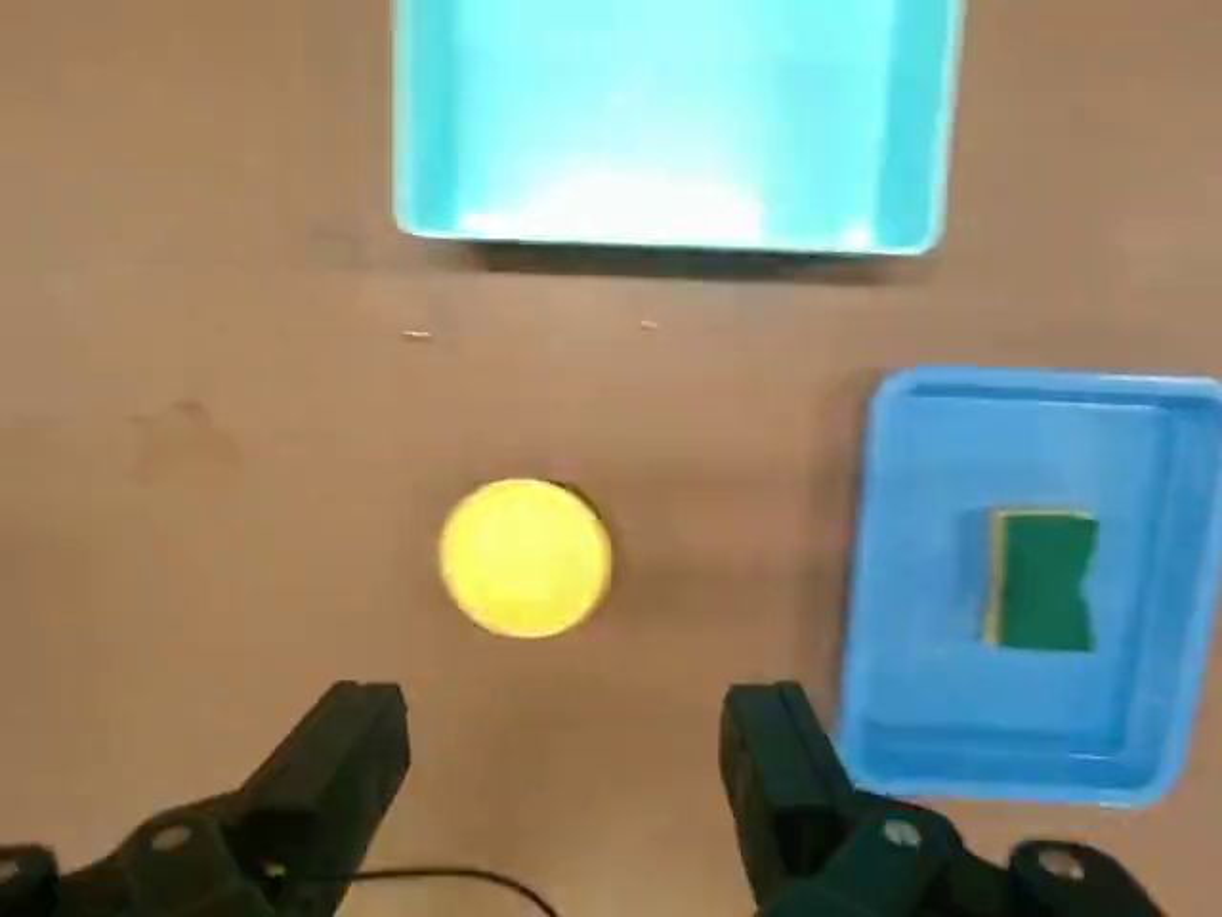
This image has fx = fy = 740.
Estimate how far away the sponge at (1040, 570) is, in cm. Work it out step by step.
True size ≈ 10.6 cm
Edges: (1038, 648), (1043, 508)
Size in pixels = √((1043 − 1038)² + (648 − 508)²) = 140 px
Depth = focal length × true size / size in pixels = 740 × 10.6 / 140 = 56.0 cm
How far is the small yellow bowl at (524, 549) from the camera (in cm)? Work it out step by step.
True size ≈ 12.6 cm
Edges: (440, 558), (610, 558)
Size in pixels = 610 − 440 = 170 px
Depth = focal length × true size / size in pixels = 740 × 12.6 / 170 = 54.8 cm
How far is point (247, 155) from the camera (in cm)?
53.5
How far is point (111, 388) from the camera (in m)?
0.57
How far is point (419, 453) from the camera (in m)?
0.57
